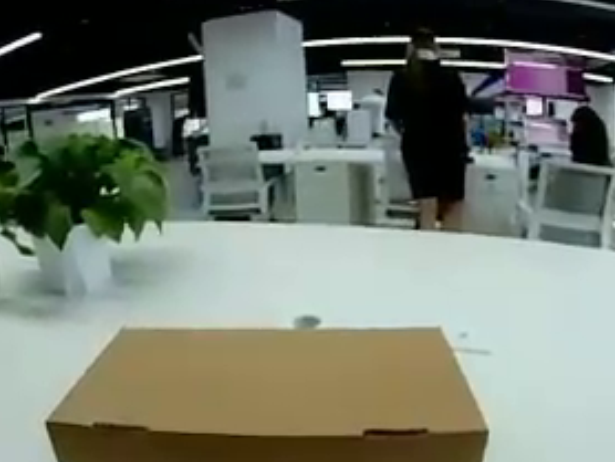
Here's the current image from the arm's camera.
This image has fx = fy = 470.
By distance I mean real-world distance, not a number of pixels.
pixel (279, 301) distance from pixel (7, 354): 41.5 centimeters
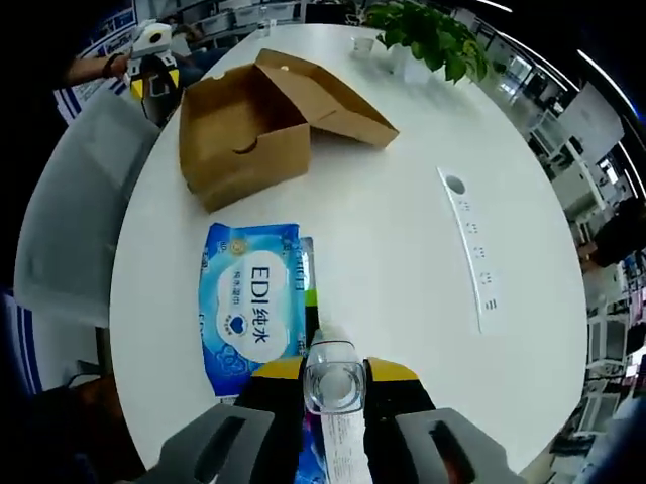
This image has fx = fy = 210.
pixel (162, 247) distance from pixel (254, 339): 19.6 centimeters
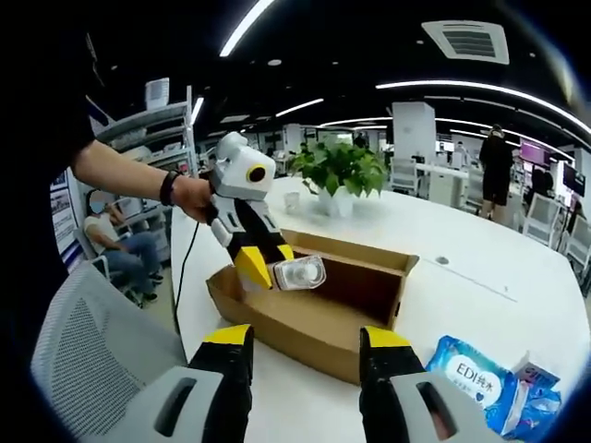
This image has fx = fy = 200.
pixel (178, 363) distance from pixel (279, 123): 665.3 centimeters
